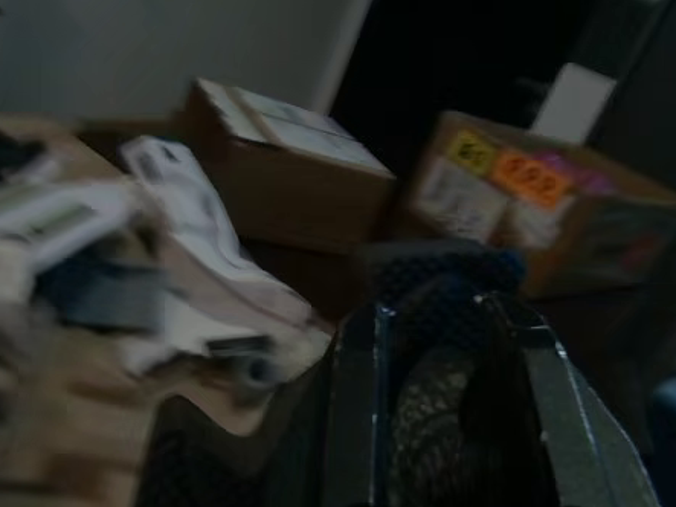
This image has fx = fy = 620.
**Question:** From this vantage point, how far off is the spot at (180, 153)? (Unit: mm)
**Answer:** about 502 millimeters

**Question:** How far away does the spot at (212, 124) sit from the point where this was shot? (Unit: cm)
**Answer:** about 68.8 centimeters

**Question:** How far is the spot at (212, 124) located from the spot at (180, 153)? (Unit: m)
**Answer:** about 0.197 meters

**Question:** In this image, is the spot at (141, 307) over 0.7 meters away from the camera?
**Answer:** no

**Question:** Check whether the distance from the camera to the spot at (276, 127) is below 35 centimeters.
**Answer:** no

